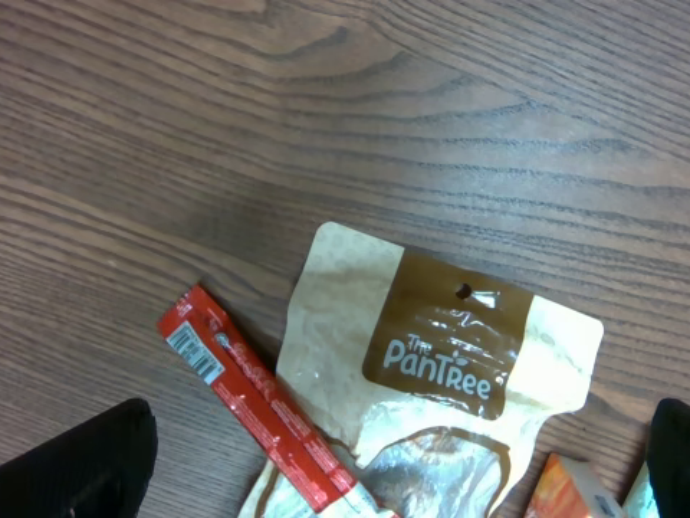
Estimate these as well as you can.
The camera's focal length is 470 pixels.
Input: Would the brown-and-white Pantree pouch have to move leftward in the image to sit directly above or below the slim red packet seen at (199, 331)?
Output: yes
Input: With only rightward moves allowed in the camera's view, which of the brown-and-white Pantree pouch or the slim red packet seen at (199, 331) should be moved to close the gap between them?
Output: the slim red packet
